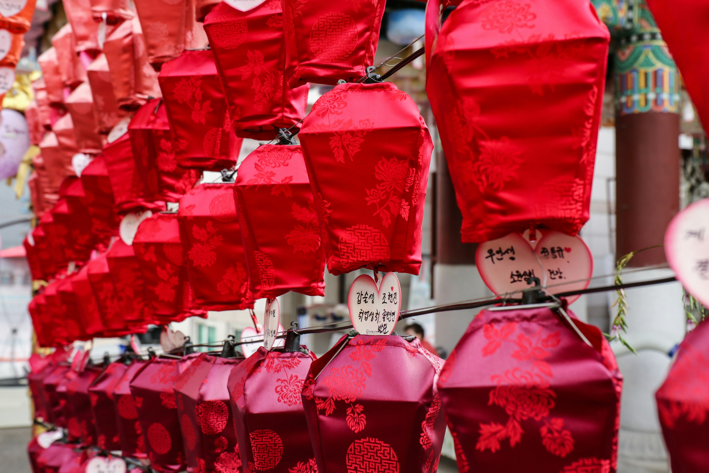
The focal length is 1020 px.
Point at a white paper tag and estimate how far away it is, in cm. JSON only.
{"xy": [375, 304], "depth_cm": 146.5}
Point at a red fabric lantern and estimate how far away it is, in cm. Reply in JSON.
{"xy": [369, 183], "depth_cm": 141.1}
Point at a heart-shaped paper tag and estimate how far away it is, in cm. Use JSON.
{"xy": [536, 262], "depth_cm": 121.9}
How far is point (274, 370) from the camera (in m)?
1.63
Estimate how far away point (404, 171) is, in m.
1.40
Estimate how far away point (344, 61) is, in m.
1.50
